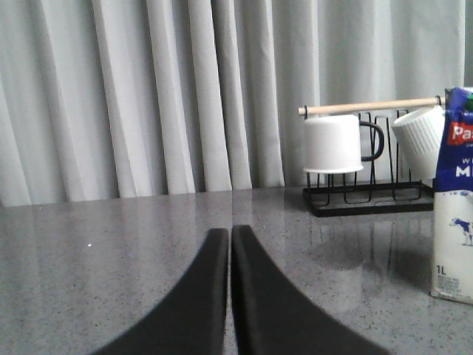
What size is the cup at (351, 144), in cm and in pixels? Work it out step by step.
Physical span ~ 12.5 cm
Edge pixels: (304, 144), (383, 144)
Span in pixels = 383 - 304 = 79 px
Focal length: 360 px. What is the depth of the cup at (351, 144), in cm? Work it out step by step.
Depth = focal length * physical span / span in pixels = 360 * 12.5 / 79 = 57.0 cm
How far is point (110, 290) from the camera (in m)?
0.416
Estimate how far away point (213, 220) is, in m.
0.615
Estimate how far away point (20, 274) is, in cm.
47.5
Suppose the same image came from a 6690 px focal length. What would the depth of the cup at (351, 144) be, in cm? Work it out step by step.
Depth = focal length * physical span / span in pixels = 6690 * 12.5 / 79 = 1058.5 cm
